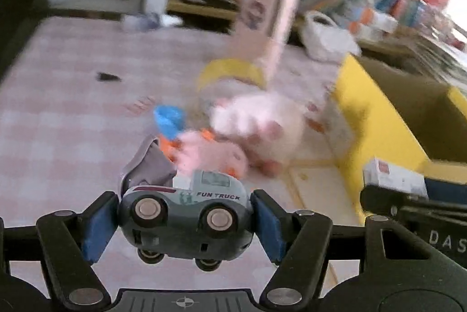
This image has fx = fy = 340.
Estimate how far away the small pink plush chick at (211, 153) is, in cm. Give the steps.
Actual span ≈ 7.7 cm
Opposite edges: (171, 150), (246, 156)
Apparent span = √((246 − 171)² + (156 − 150)²) = 75 px
Distance = focal length × actual span / apparent span = 340 × 7.7 / 75 = 34.9 cm
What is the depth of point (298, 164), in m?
0.400
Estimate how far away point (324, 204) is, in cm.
35.1
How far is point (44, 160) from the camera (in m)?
0.329
